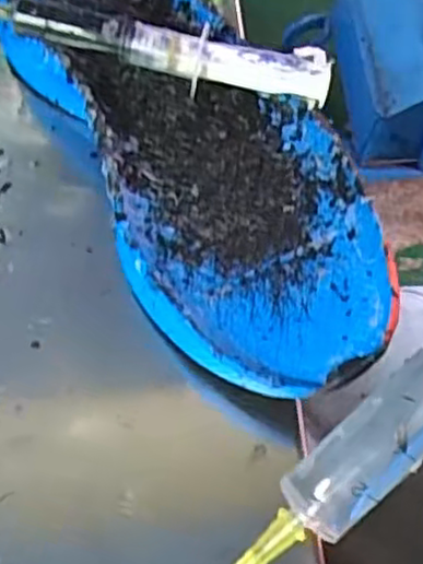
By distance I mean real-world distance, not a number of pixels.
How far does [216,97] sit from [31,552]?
193 mm

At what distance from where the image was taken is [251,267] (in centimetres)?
29.6

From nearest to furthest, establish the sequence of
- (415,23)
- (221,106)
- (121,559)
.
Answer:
(121,559), (221,106), (415,23)

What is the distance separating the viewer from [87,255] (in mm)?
316

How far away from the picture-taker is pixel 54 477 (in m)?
0.272

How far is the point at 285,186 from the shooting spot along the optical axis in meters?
0.313

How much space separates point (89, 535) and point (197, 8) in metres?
0.224

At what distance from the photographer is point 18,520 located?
0.872 feet

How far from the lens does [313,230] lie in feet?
0.996

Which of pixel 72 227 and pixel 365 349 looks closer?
pixel 365 349

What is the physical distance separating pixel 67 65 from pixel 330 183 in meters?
0.119

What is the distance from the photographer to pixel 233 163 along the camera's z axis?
0.319 metres

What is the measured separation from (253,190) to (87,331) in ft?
0.284

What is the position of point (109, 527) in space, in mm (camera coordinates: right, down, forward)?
(-34, 82, 265)

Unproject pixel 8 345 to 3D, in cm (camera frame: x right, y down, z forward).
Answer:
(-7.7, 2.4, 29.8)

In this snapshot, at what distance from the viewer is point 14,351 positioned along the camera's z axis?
29.7 centimetres

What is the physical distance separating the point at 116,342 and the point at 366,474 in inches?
6.21

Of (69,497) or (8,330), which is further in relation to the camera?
(8,330)

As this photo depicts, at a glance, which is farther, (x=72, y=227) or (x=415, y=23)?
(x=415, y=23)

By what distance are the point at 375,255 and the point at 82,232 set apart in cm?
12.1

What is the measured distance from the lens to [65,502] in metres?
0.269

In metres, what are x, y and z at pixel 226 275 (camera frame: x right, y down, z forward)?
(0.006, -0.003, 0.293)

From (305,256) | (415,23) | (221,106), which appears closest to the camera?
(305,256)
